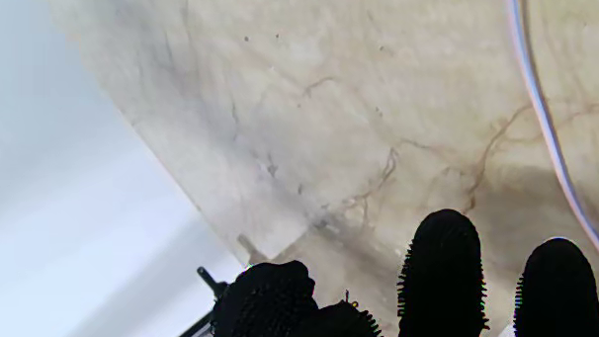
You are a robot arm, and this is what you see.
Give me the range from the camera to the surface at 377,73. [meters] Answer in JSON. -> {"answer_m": 0.210}
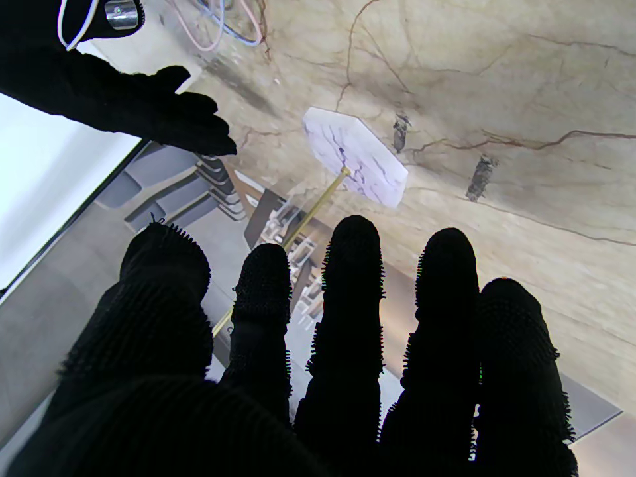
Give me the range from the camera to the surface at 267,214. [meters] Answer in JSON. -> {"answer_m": 0.785}
